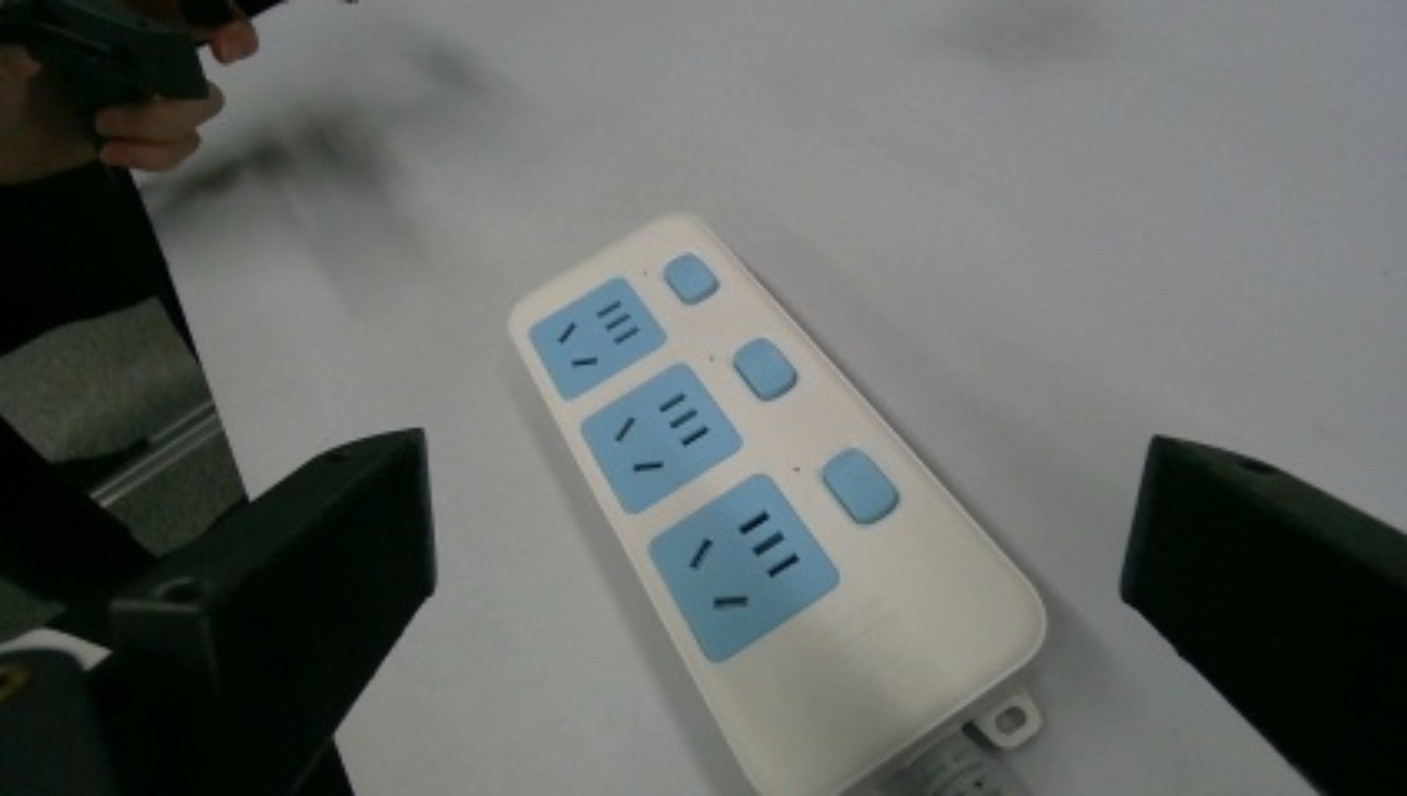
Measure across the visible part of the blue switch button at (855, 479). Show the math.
Physical size ≈ 1.7 cm
Edge pixels: (837, 458), (884, 514)
Size in pixels = √((884 − 837)² + (514 − 458)²) = 73 px
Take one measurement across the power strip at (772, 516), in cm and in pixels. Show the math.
Physical size ≈ 7.0 cm
Edge pixels: (643, 588), (905, 444)
Size in pixels = √((905 − 643)² + (588 − 444)²) = 299 px
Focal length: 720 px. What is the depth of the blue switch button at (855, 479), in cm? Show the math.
Distance from the camera = focal length × physical size / size in pixels = 720 × 1.7 / 73 = 16.8 cm
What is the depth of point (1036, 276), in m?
0.221
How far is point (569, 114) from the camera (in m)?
0.332
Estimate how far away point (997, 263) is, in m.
0.227
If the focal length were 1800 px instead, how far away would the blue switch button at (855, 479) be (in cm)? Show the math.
Distance from the camera = focal length × physical size / size in pixels = 1800 × 1.7 / 73 = 41.9 cm
